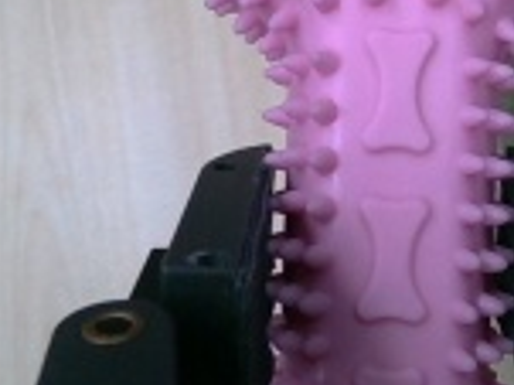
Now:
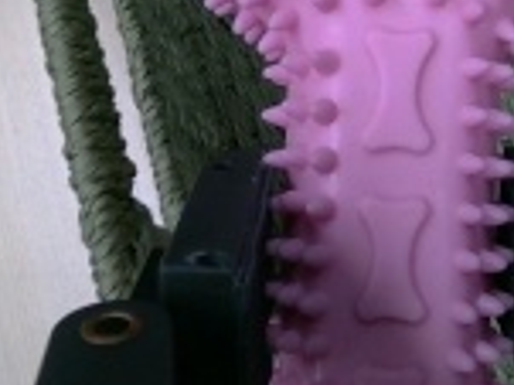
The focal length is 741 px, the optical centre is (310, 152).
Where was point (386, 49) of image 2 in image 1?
moved
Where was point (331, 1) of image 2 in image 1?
moved
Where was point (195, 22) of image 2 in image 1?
out of view
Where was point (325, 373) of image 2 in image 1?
moved
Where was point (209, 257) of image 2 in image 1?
on the gripper
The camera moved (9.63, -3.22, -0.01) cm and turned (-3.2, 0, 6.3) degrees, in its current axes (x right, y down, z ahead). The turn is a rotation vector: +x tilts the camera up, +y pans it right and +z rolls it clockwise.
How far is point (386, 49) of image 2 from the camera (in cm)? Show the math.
Match in image 1: it moved, so can't triangulate
Depth ≈ 8.1 cm
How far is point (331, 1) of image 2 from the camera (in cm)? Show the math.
Match in image 1: it moved, so can't triangulate
Depth ≈ 8.2 cm
